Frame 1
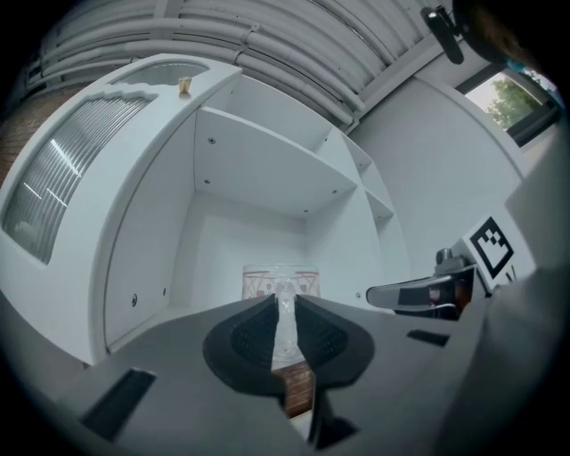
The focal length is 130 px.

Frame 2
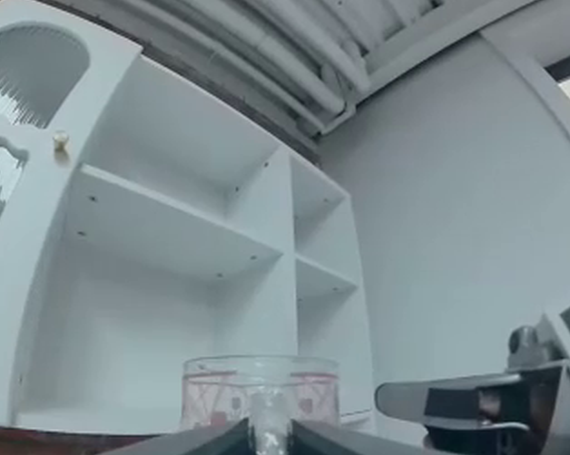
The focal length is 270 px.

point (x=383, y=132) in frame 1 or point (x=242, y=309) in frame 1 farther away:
point (x=383, y=132) in frame 1
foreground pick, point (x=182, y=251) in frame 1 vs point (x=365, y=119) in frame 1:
point (x=182, y=251) in frame 1
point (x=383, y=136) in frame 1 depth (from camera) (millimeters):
854
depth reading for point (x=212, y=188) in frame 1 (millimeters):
338
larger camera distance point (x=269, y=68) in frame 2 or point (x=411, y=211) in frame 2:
point (x=269, y=68) in frame 2
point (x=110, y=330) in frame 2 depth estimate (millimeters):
458
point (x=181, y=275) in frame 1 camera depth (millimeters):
266
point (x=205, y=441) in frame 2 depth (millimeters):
73
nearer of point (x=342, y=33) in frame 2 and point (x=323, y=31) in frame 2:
point (x=323, y=31) in frame 2
